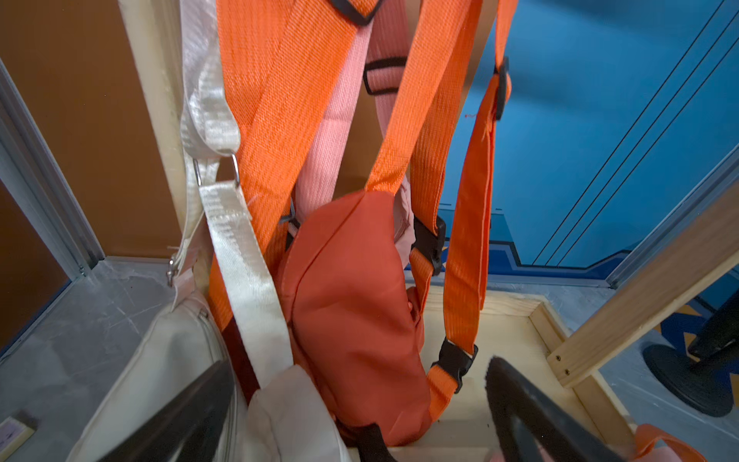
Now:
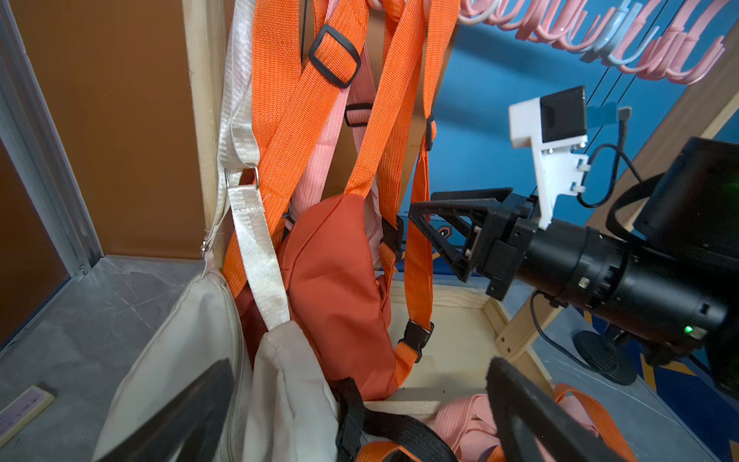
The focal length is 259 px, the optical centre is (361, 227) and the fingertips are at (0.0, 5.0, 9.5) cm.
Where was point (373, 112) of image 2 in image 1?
[409, 65]
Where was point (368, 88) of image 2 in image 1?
[399, 32]
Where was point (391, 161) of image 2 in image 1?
[432, 141]
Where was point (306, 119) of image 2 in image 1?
[306, 78]
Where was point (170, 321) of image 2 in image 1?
[131, 371]
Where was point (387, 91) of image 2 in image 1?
[433, 23]
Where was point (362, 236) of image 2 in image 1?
[391, 250]
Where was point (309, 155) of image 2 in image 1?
[313, 135]
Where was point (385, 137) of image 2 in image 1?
[426, 104]
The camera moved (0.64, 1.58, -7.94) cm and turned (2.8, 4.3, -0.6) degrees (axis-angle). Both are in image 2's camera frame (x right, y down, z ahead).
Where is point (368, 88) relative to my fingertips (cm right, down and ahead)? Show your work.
In image 1: (399, 32)
Lens distortion: small
Corrected for the turn = (399, 32) rotated by (-2.8, -4.3, 0.6) degrees = (380, 53)
Shift in y = 53 − 88 = -35 px
Pixels from centre = 53 − 227 = -174 px
Depth = (focal length × move down − pixels from centre × move ahead) / shift = (259 × 1.58 − (-174) × (-7.94)) / (-35) = (409.22 − 1381.56) / (-35) = -972.34 / (-35) = 27.8 cm
Right of the camera ≈ 0.7 cm
Down from the camera ≈ -14.0 cm
Offset = (right, down, depth) − fingertips = (0.7, -14.0, 27.8) − (0.0, 5.0, 9.5) = (0.7, -19.0, 18.3) cm
Between the fingers? no
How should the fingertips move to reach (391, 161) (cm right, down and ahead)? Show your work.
In image 1: (432, 141)
Lens distortion: small
Corrected for the turn = (432, 141) rotated by (-2.8, -4.3, 0.6) degrees = (411, 157)
Shift in x = 411 − 391 = 20 px
Pixels from centre = 411 − 361 = 50 px
Depth = (focal length × move right − pixels from centre × move ahead) / shift = (259 × 0.64 − 50 × (-7.94)) / 20 = (165.76 − (-397)) / 20 = 562.76 / 20 = 28.1 cm
Right of the camera ≈ 3.2 cm
Down from the camera ≈ -6.6 cm
Offset = (right, down, depth) − fingertips = (3.2, -6.6, 28.1) − (0.0, 5.0, 9.5) = (3.2, -11.6, 18.6) cm
Between the fingers? no
